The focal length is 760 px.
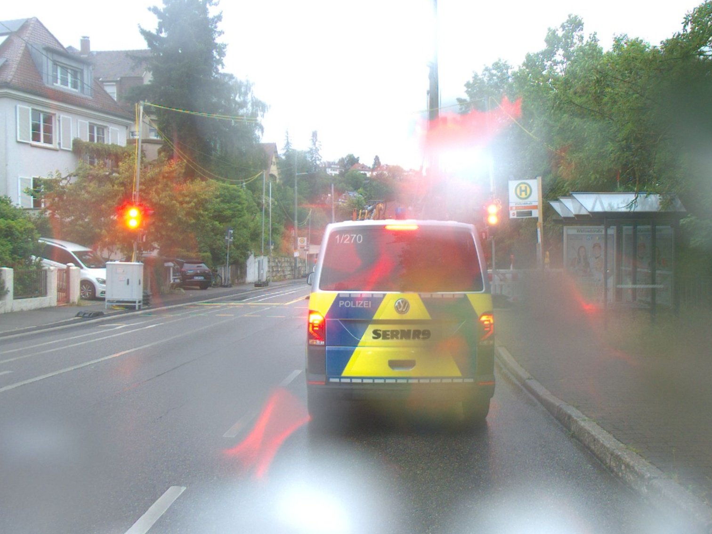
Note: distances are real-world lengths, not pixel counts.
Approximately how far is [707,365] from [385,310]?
19.7 ft

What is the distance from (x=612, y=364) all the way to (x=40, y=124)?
35.1 m

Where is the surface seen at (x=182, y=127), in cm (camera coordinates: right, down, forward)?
(-1184, -906, 5247)

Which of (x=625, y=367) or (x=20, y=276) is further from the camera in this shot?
(x=20, y=276)

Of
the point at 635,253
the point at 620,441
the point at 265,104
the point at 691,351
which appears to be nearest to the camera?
the point at 620,441

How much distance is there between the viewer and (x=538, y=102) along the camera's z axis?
106ft

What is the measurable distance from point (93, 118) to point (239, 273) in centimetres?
1135

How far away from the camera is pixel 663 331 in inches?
495

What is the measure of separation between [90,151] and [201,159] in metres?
11.4

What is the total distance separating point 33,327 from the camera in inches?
690

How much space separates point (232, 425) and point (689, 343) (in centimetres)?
785

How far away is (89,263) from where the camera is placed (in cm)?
2713

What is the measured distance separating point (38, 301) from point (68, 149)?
1816 centimetres

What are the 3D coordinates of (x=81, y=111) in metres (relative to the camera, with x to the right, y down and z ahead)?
(-13.62, -7.35, 38.28)

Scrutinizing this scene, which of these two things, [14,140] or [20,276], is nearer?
[20,276]

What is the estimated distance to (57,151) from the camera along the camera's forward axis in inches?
1454

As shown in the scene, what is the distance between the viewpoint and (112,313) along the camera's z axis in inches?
832

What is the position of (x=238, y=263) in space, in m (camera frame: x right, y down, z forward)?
(-6.85, -0.19, 44.42)

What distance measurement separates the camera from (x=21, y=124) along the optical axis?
114 ft

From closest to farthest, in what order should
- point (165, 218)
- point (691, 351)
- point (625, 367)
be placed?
point (625, 367) < point (691, 351) < point (165, 218)

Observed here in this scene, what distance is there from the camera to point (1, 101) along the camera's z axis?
112 feet

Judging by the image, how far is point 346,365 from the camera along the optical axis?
704 centimetres

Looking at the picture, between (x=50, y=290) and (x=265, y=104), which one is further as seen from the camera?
(x=265, y=104)
